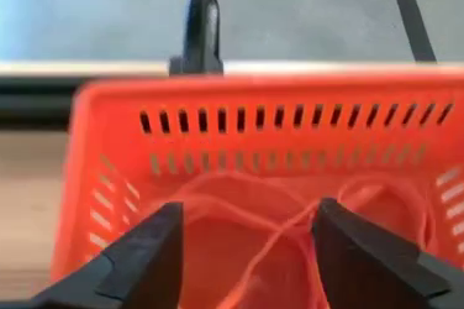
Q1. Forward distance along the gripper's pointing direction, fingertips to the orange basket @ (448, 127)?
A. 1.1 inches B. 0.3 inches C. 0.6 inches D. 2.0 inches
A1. D

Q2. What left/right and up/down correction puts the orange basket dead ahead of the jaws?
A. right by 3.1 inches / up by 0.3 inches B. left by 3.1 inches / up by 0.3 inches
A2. A

